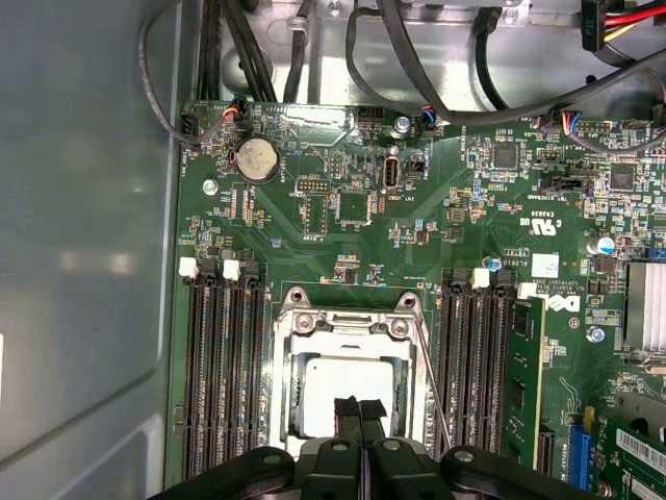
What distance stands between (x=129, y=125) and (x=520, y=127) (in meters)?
0.180

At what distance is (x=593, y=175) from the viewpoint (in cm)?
20.1

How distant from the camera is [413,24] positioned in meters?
0.219

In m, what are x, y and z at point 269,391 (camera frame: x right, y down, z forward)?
(-0.032, 0.067, 0.205)

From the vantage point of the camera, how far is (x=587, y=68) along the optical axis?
8.50 inches

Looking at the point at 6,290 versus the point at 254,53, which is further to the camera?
the point at 254,53

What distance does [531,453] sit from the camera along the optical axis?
0.171 meters

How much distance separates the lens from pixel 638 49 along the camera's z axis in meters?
0.204

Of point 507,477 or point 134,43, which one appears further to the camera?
point 134,43

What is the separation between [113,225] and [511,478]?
0.154 m

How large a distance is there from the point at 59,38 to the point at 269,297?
0.426 feet

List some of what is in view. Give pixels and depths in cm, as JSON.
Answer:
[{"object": "cpu cover", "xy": [350, 322], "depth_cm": 19.8}]

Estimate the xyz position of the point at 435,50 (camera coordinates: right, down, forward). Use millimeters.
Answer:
(55, -110, 218)

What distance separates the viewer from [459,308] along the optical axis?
0.661 feet

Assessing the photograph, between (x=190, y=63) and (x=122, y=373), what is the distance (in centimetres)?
15.8

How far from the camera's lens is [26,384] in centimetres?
11.5

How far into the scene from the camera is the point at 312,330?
20.0cm

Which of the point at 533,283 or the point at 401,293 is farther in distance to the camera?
the point at 401,293
